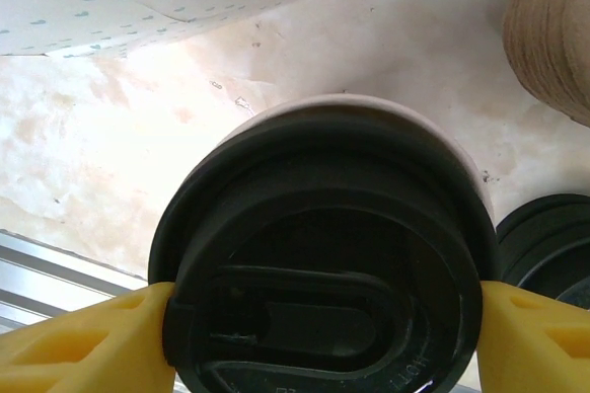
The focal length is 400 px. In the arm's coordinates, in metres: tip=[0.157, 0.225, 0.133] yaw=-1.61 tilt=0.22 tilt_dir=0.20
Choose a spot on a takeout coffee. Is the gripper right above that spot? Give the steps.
Takeout coffee: at (324, 242)
Spot straight below the gripper: (327, 304)
Offset right in the picture ≈ -0.001 m
Offset up in the picture ≈ 0.018 m
Picture right, in the arm's axes = (cos(yaw), sin(yaw)) = (cos(-1.61), sin(-1.61)) = (-0.039, -0.999)
Picture up, in the arm's axes = (-sin(yaw), cos(yaw)) = (0.999, -0.039)
Move = offset right · picture right + offset up · picture up = -0.001 · (-0.039, -0.999) + 0.018 · (0.999, -0.039) = (0.018, 0.000) m
New position = tip + move = (0.157, 0.225) + (0.018, 0.000) = (0.175, 0.225) m
Distance to move = √(0.018² + 0.000²) = 0.018 m
Lined up (within 0.02 m)? 0.018 < 0.02, so yes
